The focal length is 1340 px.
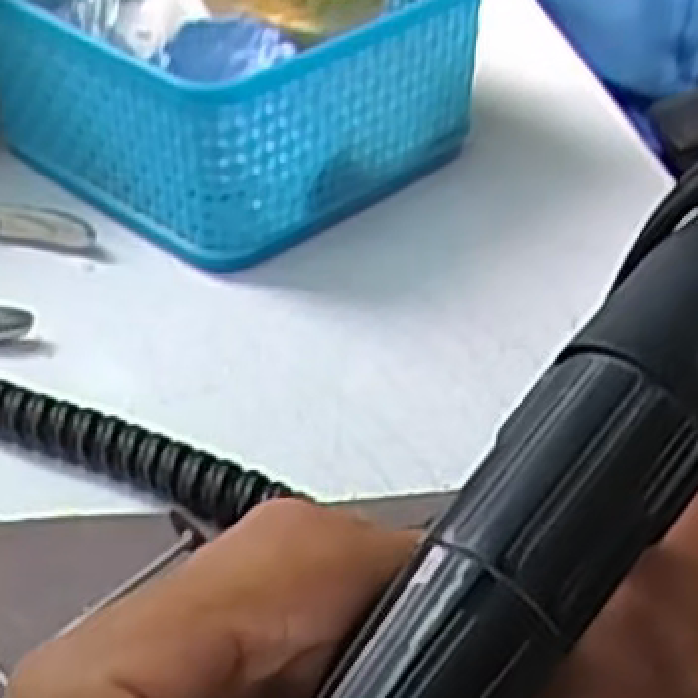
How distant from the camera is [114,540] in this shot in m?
0.331

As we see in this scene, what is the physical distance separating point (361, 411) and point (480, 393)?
0.113 feet

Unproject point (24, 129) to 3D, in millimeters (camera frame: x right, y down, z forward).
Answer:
(-112, -74, 471)

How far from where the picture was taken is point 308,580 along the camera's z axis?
193 mm

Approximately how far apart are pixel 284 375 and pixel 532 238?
116mm

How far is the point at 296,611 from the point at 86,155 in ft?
0.950

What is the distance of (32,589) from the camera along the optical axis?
0.316 metres

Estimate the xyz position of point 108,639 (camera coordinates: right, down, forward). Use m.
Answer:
(-0.032, 0.039, 0.176)

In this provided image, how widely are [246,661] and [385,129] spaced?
0.294 metres

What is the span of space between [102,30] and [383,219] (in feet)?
0.376

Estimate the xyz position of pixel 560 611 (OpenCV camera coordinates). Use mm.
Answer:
(30, 37, 188)

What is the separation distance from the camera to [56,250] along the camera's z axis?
440 mm

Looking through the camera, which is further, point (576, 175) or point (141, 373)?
point (576, 175)

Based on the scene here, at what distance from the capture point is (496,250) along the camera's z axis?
45.3 cm

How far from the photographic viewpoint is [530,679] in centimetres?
18.6

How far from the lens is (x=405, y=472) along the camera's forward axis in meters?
0.356

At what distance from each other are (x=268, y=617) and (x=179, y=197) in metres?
0.252

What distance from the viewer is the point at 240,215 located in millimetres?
425

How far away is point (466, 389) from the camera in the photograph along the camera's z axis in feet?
1.267
